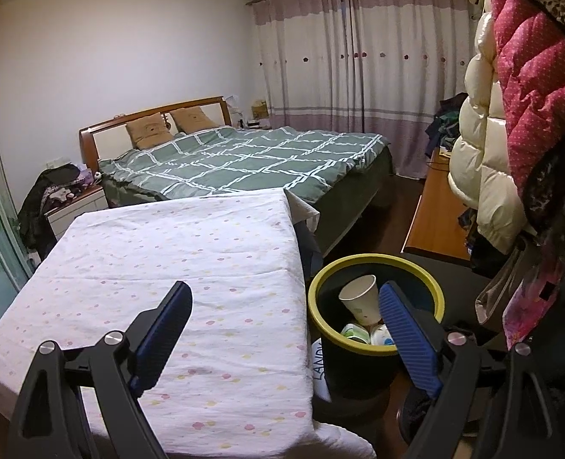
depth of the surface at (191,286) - 39.1 centimeters
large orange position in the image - Can't see any large orange
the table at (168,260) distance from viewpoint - 45.6 centimeters
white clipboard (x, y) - Not found
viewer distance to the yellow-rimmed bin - 31.4 centimeters
